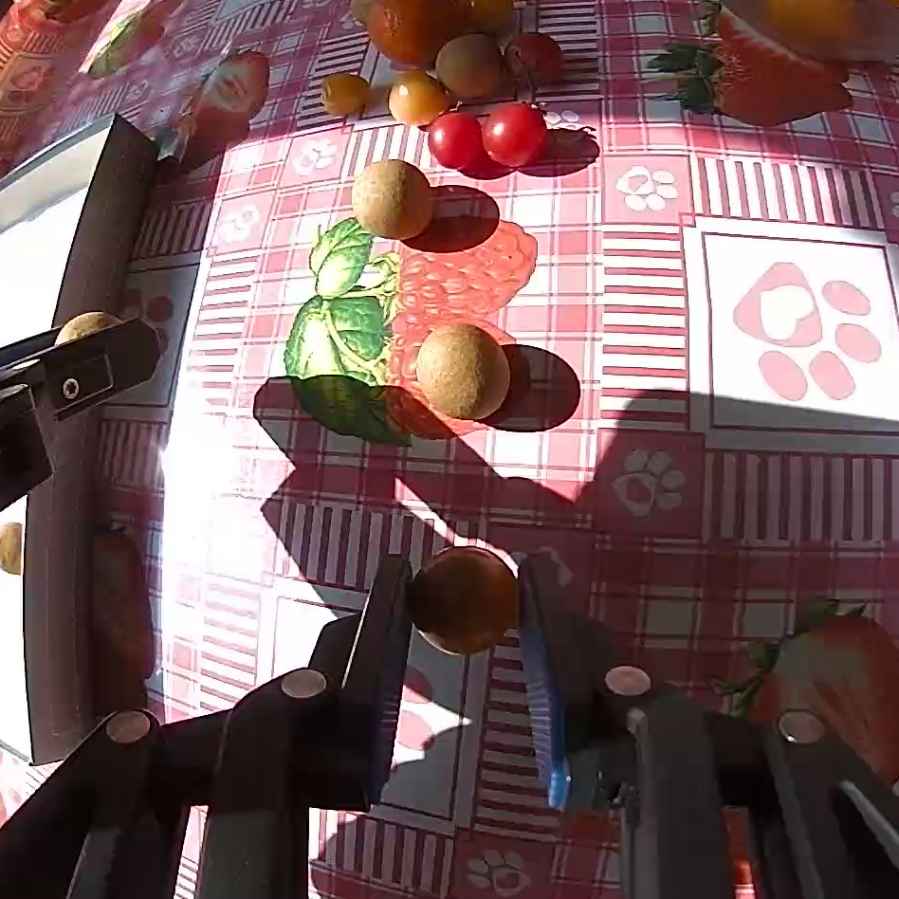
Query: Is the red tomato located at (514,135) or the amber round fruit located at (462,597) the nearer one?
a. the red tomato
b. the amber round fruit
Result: b
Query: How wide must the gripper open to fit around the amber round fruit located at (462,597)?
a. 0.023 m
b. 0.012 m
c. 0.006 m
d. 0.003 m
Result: a
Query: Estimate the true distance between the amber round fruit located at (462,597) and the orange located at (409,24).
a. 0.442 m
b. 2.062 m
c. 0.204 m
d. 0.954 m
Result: c
